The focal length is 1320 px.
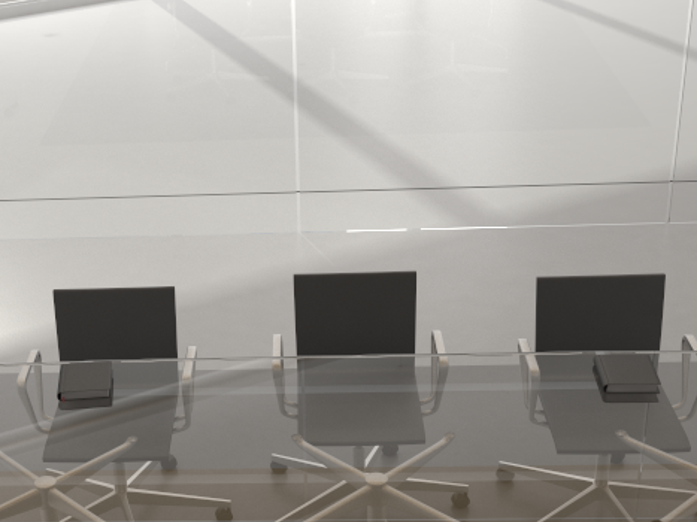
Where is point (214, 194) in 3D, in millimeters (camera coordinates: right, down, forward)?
(-697, -344, 6851)

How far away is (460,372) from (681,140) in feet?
10.4

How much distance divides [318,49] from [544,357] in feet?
9.29

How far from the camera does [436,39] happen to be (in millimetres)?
6560

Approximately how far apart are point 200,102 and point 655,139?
7.45ft

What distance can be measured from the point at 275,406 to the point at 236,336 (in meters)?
2.01

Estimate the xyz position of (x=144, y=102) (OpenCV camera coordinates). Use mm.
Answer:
(-1028, -799, 6635)

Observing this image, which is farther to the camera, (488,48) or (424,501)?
(488,48)

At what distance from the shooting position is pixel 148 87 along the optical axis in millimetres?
6602

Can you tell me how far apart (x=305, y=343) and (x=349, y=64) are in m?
2.34

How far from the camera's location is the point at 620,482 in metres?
3.54

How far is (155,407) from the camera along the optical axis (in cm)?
389

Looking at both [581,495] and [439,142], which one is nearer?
[581,495]

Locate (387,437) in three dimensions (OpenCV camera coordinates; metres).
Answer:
(0.11, 0.50, 3.74)

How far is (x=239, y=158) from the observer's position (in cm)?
677

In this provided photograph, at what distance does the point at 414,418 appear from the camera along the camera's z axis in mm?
3838

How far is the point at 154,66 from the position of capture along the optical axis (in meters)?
6.56

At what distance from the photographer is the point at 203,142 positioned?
6.73 meters

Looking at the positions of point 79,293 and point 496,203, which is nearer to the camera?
point 79,293

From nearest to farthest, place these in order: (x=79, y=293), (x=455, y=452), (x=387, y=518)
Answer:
(x=387, y=518), (x=455, y=452), (x=79, y=293)

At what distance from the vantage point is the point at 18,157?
265 inches

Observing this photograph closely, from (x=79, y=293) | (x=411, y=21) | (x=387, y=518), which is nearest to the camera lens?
(x=387, y=518)

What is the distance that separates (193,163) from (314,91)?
72 centimetres
